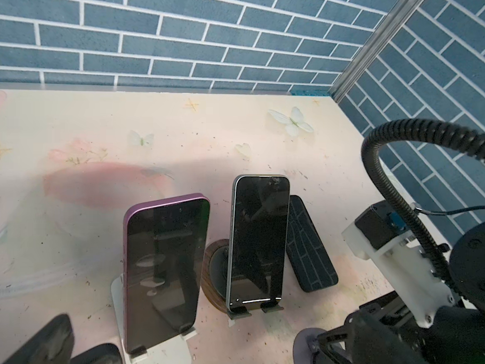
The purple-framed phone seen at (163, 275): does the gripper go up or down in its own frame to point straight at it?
Down
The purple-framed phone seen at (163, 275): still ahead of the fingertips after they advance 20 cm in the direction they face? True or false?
False
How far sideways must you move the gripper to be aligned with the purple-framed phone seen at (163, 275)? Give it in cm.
3.9 cm to the left
